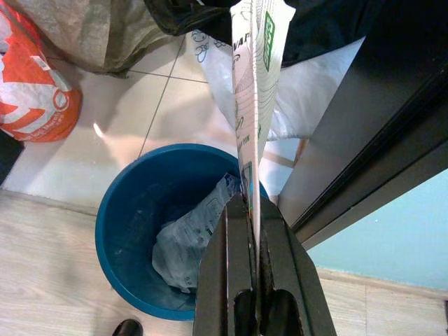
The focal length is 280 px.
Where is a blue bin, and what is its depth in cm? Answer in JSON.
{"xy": [162, 185], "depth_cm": 60.8}
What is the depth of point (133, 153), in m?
0.86
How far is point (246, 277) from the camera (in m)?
0.07
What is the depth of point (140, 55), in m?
1.03
